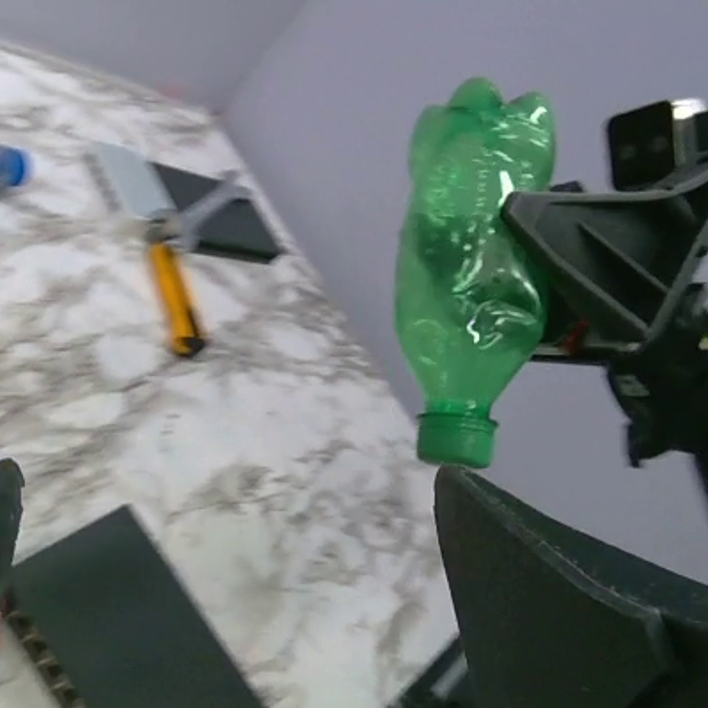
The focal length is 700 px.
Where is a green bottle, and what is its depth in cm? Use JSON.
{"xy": [471, 311], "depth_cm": 26.5}
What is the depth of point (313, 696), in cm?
48.4
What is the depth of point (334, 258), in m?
0.92
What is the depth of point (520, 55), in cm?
75.6
